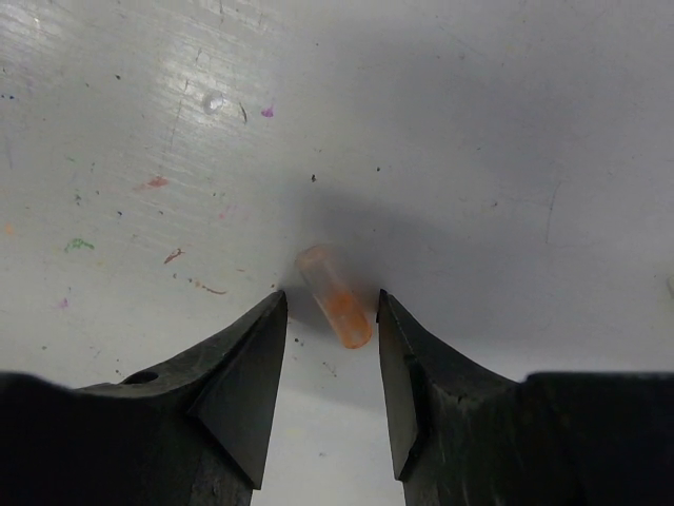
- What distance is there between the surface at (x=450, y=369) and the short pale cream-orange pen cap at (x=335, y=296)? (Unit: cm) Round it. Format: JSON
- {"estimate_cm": 7}
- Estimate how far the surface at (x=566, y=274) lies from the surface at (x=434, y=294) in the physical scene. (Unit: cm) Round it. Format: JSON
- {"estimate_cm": 5}
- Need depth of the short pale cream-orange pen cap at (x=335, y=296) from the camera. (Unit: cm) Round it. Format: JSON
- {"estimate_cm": 15}
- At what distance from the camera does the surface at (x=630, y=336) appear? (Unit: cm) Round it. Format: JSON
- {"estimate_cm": 16}
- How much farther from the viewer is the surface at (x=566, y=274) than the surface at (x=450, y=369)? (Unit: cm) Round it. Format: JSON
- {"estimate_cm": 6}
